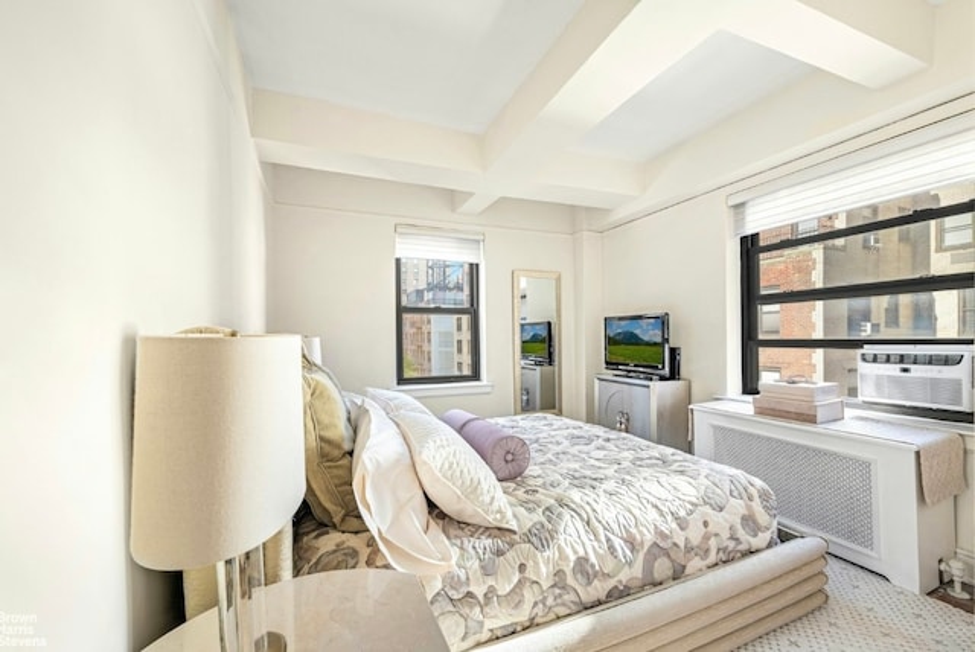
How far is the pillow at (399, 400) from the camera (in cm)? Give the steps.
Endpoints: (365, 390), (433, 416)
Physical span ≈ 36.5 cm
Span in pixels = √((433 - 365)² + (416 - 390)²) = 73 px
Focal length ≈ 400 px
Distance from the camera = focal length · physical span / span in pixels = 400 · 36.5 / 73 = 200.0 cm
